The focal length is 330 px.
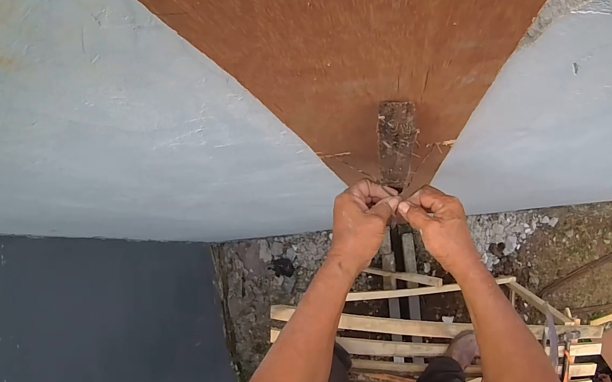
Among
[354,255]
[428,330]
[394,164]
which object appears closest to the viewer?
[394,164]

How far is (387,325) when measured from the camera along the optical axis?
1.135 metres

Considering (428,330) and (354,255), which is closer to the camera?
(354,255)

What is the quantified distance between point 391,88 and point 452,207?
0.209 meters

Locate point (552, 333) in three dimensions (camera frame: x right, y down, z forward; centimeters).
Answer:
(99.2, 57.9, 98.7)

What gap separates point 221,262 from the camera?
8.552 ft

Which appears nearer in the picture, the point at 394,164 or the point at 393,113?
the point at 393,113

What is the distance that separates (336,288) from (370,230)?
81 millimetres

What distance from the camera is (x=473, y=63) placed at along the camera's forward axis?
8.42 inches

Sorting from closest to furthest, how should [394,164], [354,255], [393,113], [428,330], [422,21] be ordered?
[422,21] < [393,113] < [394,164] < [354,255] < [428,330]

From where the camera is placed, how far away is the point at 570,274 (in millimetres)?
2007

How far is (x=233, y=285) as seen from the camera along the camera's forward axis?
102.95 inches

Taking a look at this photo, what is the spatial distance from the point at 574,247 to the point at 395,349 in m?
2.085

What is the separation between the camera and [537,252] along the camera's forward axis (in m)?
2.122

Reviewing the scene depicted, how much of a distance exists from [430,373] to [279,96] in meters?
1.133

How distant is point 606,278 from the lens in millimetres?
1877

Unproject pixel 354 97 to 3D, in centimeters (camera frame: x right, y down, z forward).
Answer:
(4.0, -8.3, 28.3)

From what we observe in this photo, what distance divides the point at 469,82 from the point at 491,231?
2357mm

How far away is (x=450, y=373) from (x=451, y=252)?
0.843 metres

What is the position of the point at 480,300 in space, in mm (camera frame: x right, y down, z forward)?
(211, 134, 349)

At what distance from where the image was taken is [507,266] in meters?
2.156

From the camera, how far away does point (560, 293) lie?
2.031 m
